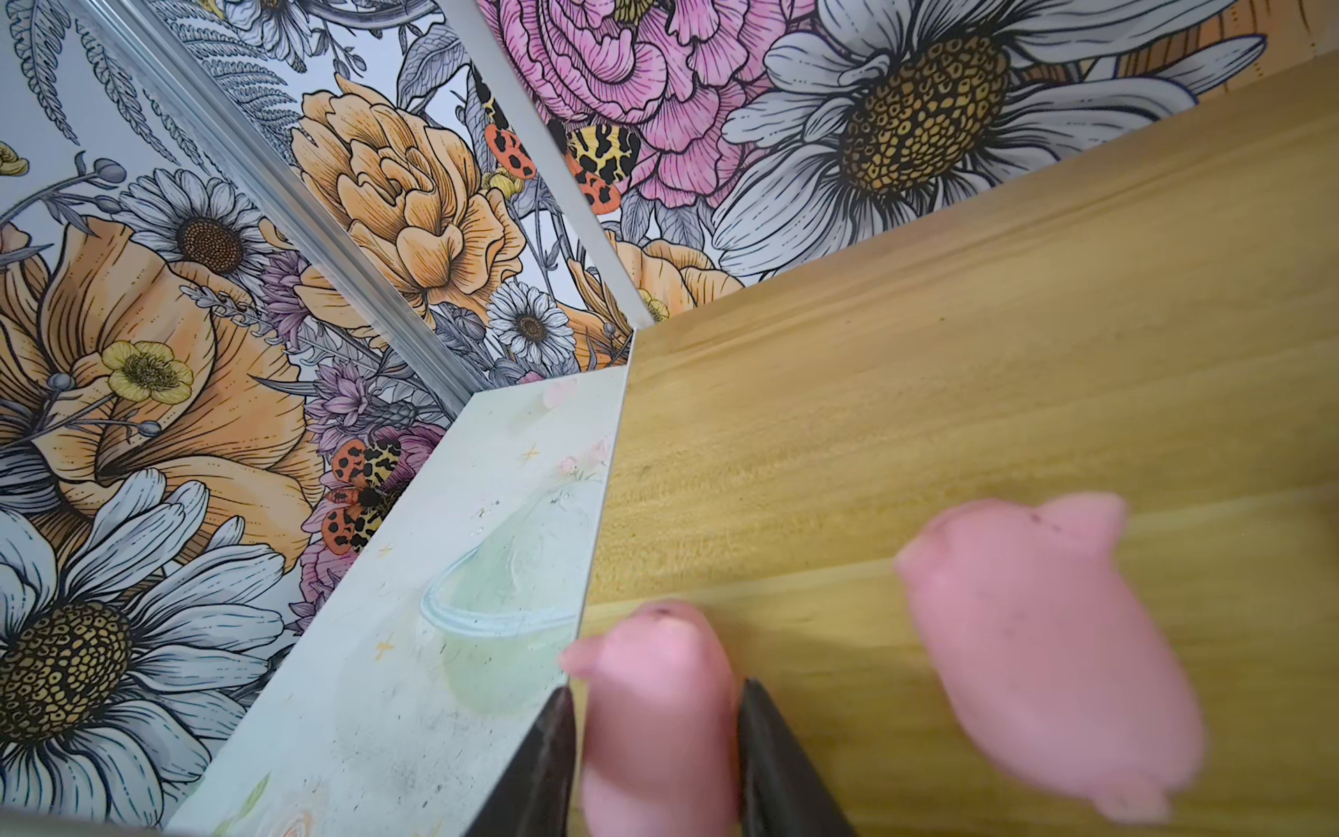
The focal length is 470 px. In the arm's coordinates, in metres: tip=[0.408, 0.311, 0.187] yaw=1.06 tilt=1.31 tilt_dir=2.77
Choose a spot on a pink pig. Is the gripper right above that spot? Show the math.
Pink pig: at (653, 646)
Spot straight below the gripper: (651, 711)
Offset right in the picture ~ 0.007 m
Offset up in the picture ~ 0.005 m
Picture right, in the arm's axes = (cos(yaw), sin(yaw)) = (cos(1.06), sin(1.06)) = (0.489, 0.872)
Picture up, in the arm's axes = (-sin(yaw), cos(yaw)) = (-0.872, 0.489)
Move = offset right * picture right + offset up * picture up = 0.007 * (0.489, 0.872) + 0.005 * (-0.872, 0.489) = (-0.001, 0.009) m
Target = tip + move = (0.408, 0.311) + (-0.001, 0.009) = (0.407, 0.320) m
Length of the move = sqrt((-0.001)**2 + 0.009**2) = 0.009 m
Lined up (within 0.02 m)? 0.009 < 0.02, so yes
